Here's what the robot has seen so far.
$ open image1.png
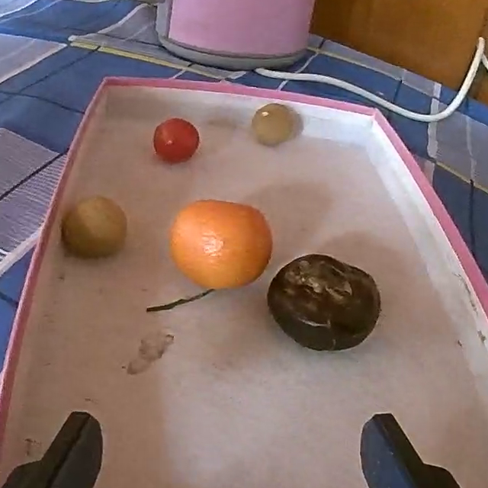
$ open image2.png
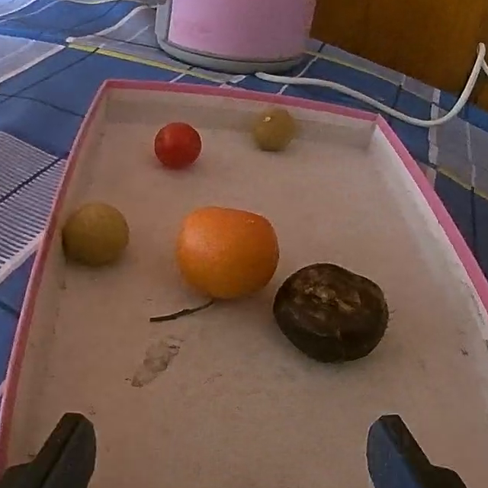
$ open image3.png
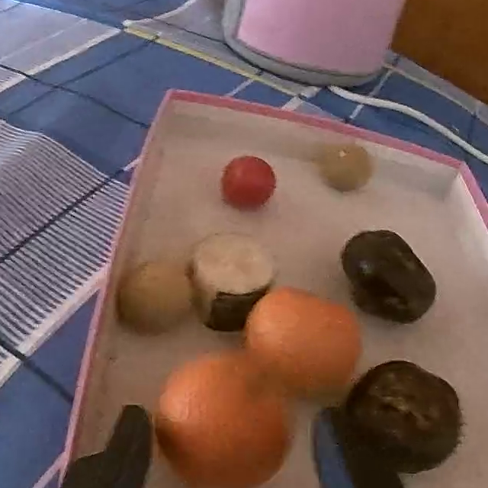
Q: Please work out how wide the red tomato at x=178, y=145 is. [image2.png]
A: about 2.6 centimetres
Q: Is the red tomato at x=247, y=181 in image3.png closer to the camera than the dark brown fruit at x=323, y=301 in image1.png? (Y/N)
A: N
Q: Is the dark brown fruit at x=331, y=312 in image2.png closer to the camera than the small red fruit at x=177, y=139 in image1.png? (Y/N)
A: Y
